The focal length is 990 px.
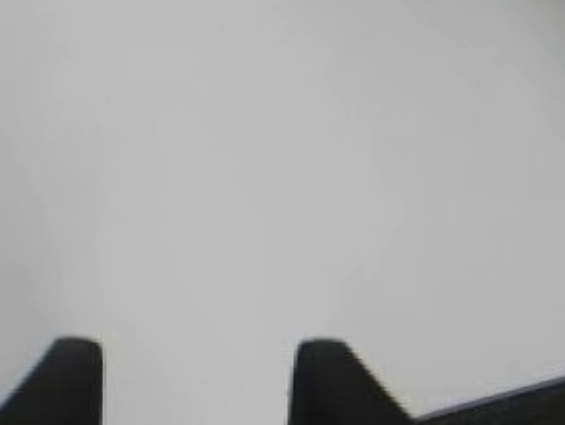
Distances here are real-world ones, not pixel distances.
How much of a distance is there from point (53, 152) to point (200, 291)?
0.258 ft

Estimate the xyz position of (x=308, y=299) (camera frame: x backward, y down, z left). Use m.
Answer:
(-0.361, 0.031, -0.009)

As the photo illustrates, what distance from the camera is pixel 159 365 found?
1.130ft

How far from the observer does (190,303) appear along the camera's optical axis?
1.163 feet

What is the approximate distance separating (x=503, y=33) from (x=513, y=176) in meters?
0.066

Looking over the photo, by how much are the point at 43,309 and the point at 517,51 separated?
0.715 ft

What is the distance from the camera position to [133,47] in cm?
39.4

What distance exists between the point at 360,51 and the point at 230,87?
0.187 feet

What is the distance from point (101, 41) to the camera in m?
0.393

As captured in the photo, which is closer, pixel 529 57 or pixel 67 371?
pixel 67 371

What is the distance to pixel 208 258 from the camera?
36.2cm

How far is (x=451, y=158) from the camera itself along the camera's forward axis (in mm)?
391

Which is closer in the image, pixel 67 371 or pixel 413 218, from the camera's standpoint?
pixel 67 371

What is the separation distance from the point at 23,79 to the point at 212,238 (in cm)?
10.0

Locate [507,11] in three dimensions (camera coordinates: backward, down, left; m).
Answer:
(-0.423, -0.084, -0.093)

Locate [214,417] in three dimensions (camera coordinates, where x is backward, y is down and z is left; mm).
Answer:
(-340, 70, 23)

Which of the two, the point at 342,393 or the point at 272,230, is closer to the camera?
the point at 342,393

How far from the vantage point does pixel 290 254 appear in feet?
1.203

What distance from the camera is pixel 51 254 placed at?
354mm

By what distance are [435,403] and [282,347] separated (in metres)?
0.055

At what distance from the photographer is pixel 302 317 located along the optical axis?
0.358 meters
